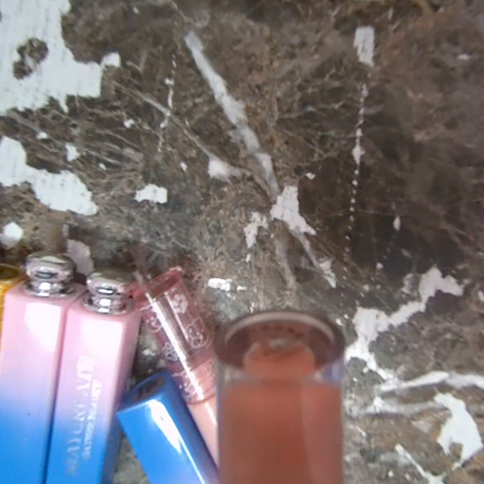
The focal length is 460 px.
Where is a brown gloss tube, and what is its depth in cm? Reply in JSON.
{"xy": [278, 350], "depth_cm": 7.8}
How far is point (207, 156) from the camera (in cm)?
15.9
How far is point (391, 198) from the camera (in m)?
0.158
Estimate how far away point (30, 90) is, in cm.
15.7
